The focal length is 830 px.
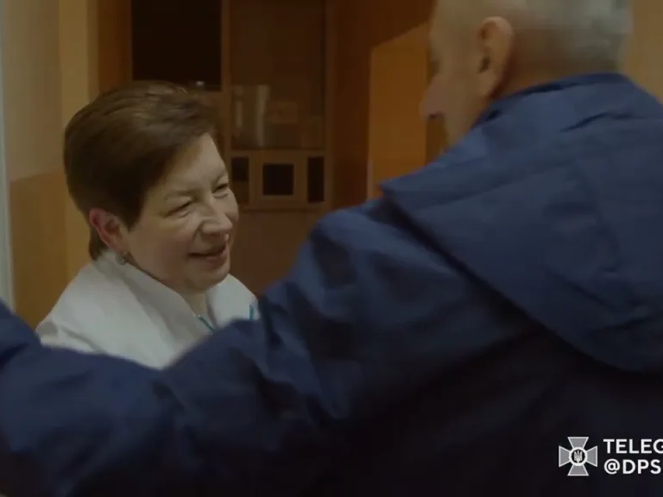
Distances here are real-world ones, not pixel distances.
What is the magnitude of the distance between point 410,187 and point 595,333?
0.49ft

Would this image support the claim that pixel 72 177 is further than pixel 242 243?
No

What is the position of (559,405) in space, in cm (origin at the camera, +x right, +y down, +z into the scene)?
(15, 10, 56)

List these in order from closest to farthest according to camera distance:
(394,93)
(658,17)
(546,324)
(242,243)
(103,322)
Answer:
(546,324), (103,322), (658,17), (394,93), (242,243)

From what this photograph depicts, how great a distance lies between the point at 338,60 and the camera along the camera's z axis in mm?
3693

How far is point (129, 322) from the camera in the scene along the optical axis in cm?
101

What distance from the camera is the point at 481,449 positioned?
0.56 meters

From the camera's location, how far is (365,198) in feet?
11.1

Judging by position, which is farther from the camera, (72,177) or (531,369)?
(72,177)

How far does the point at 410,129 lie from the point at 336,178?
67 centimetres

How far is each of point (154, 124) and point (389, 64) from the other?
2222mm

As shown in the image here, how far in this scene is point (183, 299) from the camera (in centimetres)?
108

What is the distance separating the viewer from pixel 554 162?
552mm

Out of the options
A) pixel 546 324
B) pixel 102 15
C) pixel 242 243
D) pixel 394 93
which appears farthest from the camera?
pixel 242 243

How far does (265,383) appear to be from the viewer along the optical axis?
0.54 metres

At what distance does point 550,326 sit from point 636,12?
4.01 feet

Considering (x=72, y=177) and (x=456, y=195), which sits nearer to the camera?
(x=456, y=195)

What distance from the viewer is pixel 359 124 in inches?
133

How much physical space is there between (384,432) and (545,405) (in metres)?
0.11

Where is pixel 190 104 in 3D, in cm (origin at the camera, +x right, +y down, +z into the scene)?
(-18, -19, 108)

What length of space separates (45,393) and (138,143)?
0.53 meters

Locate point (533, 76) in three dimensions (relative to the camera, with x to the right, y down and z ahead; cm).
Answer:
(15, -13, 63)

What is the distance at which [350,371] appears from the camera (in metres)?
0.53
